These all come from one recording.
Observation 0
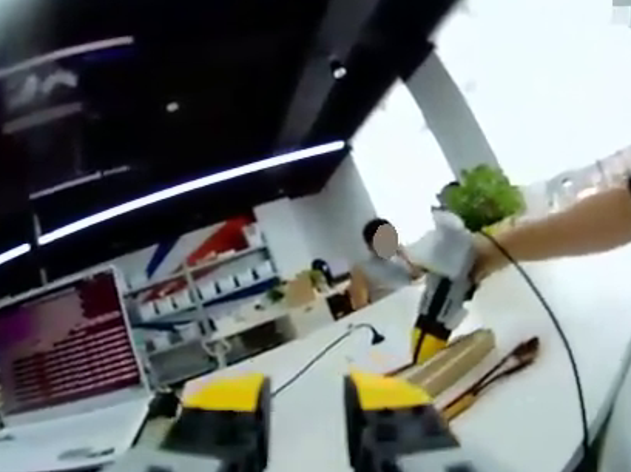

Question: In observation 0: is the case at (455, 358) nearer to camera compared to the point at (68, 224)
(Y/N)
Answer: Y

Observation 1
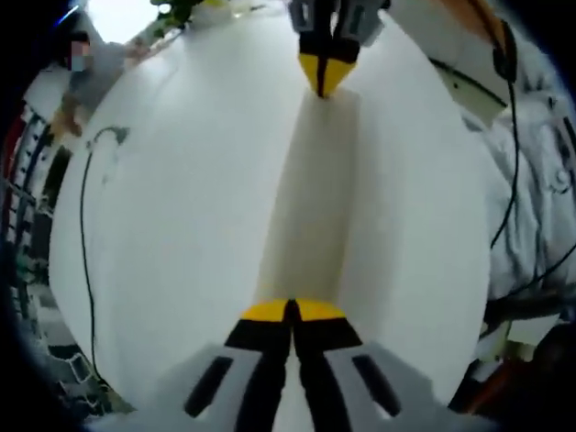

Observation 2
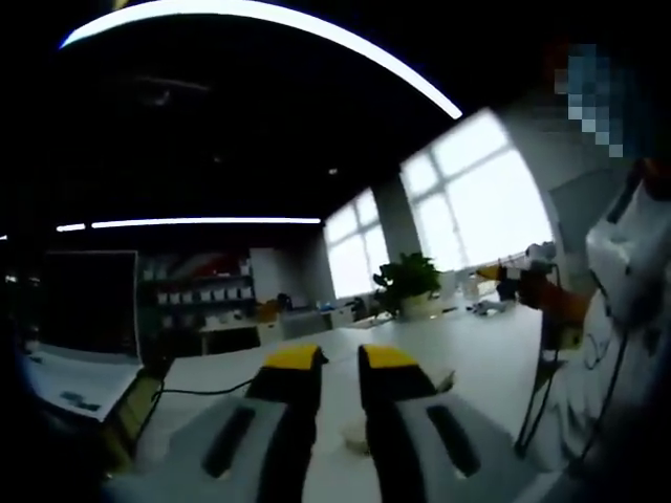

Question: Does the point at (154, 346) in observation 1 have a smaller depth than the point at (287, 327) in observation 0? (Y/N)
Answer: Y

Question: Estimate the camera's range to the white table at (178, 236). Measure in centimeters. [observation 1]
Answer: approx. 18 centimeters

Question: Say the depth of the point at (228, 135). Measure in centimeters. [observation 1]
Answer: approx. 20 centimeters

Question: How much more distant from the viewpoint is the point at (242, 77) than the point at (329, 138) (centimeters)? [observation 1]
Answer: approx. 7 centimeters

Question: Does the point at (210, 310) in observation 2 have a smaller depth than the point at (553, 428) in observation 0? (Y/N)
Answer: N

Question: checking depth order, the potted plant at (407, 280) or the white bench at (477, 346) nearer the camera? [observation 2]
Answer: the white bench

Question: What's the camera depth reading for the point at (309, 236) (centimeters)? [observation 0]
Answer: approx. 541 centimeters

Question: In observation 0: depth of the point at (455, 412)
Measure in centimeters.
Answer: approx. 30 centimeters

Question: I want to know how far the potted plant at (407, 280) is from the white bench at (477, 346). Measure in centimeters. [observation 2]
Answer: approx. 70 centimeters

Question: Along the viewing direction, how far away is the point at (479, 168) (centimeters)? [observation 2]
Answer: approx. 216 centimeters

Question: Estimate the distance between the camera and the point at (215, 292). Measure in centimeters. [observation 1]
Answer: approx. 16 centimeters

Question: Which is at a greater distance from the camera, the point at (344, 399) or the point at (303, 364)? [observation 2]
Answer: the point at (344, 399)

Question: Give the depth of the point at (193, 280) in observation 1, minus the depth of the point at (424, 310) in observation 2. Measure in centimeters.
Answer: -85 centimeters

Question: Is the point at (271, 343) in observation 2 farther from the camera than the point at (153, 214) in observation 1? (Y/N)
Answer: Y

